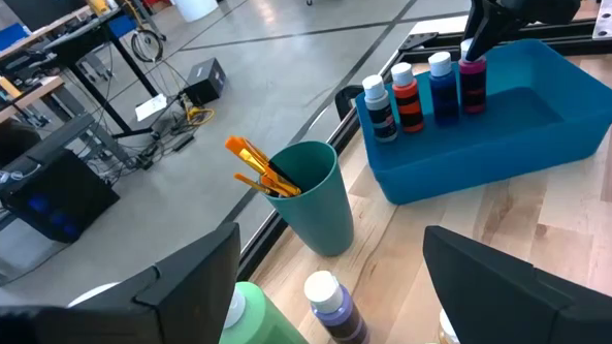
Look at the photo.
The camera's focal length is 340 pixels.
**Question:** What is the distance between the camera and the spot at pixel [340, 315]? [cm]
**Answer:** ~26.4cm

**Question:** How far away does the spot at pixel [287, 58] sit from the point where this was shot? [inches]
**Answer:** ~125.8in

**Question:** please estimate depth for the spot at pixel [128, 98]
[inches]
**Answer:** ~147.1in

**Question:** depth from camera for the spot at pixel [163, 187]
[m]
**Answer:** ~2.327m

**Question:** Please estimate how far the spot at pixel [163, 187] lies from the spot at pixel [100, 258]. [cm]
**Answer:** ~59.2cm

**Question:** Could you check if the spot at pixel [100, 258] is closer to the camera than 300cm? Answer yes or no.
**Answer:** Yes

